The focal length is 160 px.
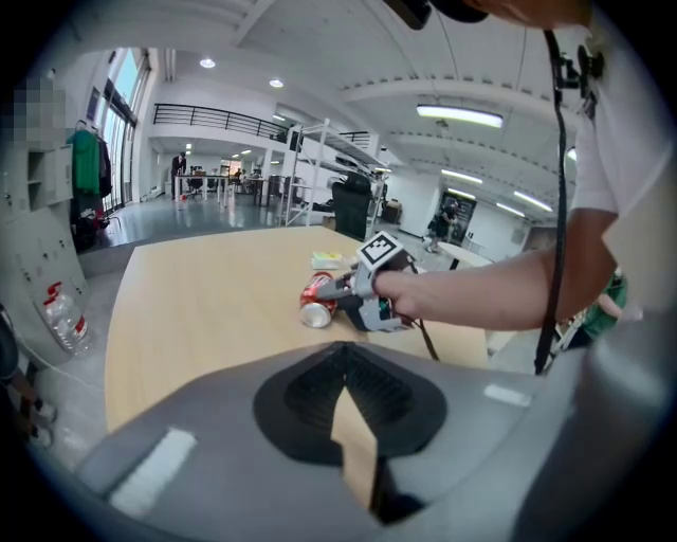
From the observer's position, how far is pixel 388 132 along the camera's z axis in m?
3.081

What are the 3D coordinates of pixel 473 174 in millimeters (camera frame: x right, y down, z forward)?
(3971, -2618, 3450)

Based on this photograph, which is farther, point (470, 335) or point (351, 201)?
point (351, 201)

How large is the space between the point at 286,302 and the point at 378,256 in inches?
9.11

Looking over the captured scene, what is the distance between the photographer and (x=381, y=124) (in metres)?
2.802

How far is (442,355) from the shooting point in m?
0.291

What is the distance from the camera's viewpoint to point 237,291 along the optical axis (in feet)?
1.115

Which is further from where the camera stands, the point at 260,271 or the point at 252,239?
the point at 252,239

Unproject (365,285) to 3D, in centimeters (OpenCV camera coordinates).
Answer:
(4.5, 3.5, 25.1)

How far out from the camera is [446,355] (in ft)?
0.958

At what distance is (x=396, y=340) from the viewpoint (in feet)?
1.032

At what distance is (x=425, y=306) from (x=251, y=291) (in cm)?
36.5

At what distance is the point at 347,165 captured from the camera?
92.25 inches

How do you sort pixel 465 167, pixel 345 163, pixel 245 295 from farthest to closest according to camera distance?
pixel 465 167
pixel 345 163
pixel 245 295

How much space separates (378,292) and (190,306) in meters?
0.376

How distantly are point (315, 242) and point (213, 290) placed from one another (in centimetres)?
49.5

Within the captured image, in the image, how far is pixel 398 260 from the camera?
26.8cm

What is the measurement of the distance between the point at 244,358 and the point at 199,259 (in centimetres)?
37.3

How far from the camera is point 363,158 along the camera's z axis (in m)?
2.749

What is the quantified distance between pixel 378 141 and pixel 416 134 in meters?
0.899

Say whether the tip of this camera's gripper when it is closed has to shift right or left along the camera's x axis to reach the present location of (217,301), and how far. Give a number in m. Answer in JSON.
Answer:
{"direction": "left", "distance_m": 0.270}

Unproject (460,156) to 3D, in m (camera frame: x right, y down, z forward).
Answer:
(3.005, -2.625, 2.867)

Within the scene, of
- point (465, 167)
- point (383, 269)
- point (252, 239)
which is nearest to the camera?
point (383, 269)

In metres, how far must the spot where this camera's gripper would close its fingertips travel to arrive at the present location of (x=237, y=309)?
0.289

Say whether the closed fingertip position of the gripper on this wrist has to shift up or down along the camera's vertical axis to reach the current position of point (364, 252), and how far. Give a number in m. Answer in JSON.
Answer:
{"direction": "up", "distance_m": 0.074}

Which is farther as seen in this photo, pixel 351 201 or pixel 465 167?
pixel 465 167

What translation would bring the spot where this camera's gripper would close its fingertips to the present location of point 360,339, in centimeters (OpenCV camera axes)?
(3.8, 10.1, 19.5)
